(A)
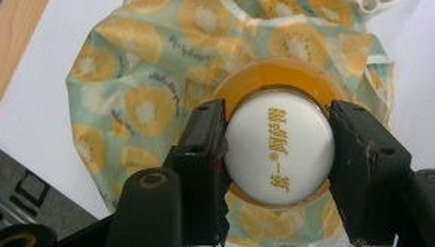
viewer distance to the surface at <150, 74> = 11.3 inches.
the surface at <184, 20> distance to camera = 10.5 inches.
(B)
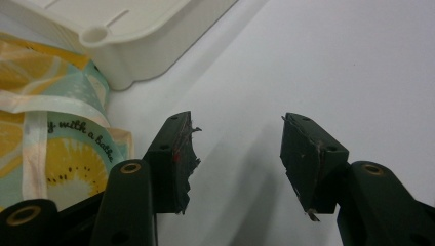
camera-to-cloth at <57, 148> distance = 3.3 inches.
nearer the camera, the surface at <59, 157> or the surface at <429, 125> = The surface at <59, 157>.
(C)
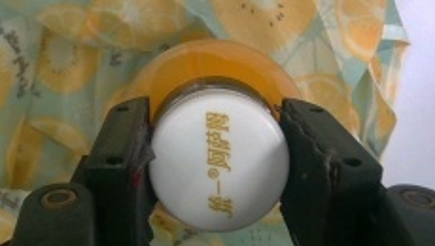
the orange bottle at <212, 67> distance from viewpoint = 4.6 inches.
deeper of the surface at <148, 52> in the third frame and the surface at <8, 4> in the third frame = The surface at <148, 52> in the third frame.
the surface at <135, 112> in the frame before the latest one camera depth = 5.4 inches.
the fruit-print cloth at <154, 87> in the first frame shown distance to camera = 11.4 inches.
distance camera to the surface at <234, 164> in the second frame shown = 4.7 inches.
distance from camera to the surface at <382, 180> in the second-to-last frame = 2.4 inches.
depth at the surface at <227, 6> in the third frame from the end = 10.1 inches.
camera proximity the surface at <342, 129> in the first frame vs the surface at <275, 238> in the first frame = The surface at <342, 129> in the first frame.
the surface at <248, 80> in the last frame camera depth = 4.5 inches.
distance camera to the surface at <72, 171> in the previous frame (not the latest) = 3.3 inches.
